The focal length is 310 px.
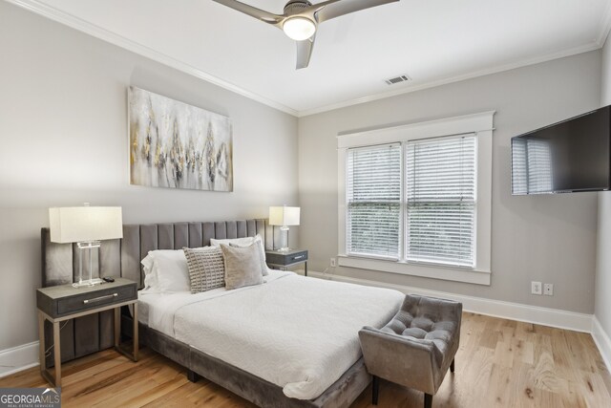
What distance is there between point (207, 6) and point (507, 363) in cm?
375

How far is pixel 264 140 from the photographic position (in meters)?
4.64

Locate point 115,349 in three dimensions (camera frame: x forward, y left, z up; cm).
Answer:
(275, 168, -128)

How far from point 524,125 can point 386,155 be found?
1600mm

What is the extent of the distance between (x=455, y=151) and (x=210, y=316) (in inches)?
130

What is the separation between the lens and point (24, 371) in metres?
2.39

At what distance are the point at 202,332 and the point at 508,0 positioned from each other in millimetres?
3358

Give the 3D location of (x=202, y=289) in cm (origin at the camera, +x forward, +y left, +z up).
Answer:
(282, 93, -77)

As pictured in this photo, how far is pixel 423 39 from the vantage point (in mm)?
2941

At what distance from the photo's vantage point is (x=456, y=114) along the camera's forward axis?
3.80 metres

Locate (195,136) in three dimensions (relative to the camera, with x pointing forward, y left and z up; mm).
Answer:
(3605, 1280, 787)

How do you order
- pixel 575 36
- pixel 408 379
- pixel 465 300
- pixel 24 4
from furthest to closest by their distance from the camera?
pixel 465 300
pixel 575 36
pixel 24 4
pixel 408 379

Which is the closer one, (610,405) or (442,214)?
(610,405)

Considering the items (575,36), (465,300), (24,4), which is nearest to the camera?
(24,4)

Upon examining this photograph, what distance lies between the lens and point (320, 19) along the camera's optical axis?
6.82 ft

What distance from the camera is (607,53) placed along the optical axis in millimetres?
2797

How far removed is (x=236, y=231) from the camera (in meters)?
3.96

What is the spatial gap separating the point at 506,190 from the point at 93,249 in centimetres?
420

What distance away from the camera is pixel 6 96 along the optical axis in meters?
2.34

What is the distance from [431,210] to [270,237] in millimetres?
2247

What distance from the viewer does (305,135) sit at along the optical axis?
520cm

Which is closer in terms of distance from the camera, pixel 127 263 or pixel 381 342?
pixel 381 342

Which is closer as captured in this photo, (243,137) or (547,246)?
(547,246)
